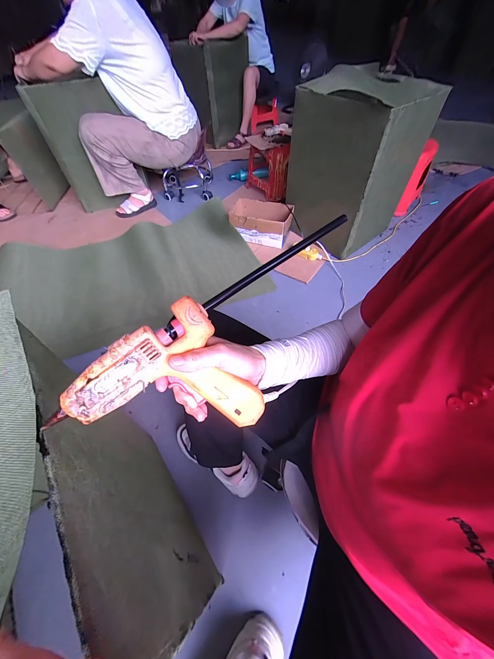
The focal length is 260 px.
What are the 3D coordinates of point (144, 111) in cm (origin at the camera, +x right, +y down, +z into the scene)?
(-47.4, -100.7, 120.1)

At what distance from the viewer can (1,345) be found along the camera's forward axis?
0.30 m

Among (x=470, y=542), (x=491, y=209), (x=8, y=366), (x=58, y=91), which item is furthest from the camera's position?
(x=58, y=91)

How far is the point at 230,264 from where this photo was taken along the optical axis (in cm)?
122.6

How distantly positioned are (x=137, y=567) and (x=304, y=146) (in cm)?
131.8

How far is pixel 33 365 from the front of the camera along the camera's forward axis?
29.9 cm

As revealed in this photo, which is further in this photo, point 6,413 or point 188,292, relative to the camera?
point 188,292

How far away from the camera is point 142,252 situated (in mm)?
1216

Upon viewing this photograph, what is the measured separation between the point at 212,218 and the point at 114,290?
598 mm

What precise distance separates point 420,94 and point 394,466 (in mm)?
1152

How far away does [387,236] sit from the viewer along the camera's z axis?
130.8 cm

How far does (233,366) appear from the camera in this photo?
28.3cm

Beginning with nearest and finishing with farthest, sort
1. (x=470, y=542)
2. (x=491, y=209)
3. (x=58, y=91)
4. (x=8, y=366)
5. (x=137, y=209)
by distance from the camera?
1. (x=470, y=542)
2. (x=491, y=209)
3. (x=8, y=366)
4. (x=58, y=91)
5. (x=137, y=209)

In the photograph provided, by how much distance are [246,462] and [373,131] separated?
1098 millimetres

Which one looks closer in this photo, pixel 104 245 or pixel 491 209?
pixel 491 209

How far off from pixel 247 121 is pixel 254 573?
270.6 centimetres

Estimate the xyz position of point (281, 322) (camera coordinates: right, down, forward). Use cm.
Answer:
(13.7, -2.8, 102.6)

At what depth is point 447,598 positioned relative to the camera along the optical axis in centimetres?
20.3

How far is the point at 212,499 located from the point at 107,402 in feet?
1.86

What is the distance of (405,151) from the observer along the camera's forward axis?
0.98 m

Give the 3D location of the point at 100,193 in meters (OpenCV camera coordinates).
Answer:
(-0.850, -0.786, 1.503)

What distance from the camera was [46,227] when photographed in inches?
56.72

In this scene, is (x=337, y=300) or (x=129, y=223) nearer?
(x=337, y=300)
